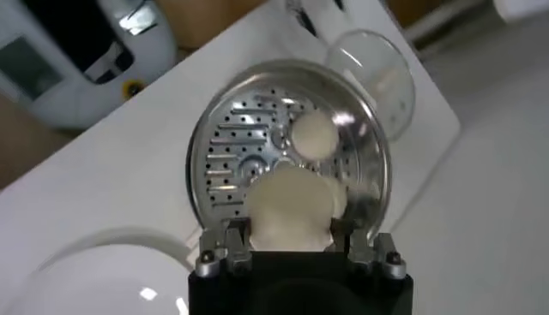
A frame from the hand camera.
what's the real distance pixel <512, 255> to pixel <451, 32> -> 142.1 cm
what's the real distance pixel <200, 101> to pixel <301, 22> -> 31.1 cm
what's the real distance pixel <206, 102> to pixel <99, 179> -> 23.2 cm
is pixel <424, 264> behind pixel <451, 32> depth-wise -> no
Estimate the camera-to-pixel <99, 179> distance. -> 47.6 cm
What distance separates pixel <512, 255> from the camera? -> 44.0 cm
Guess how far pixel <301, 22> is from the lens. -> 66.1 cm
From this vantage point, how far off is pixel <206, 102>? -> 55.9 cm
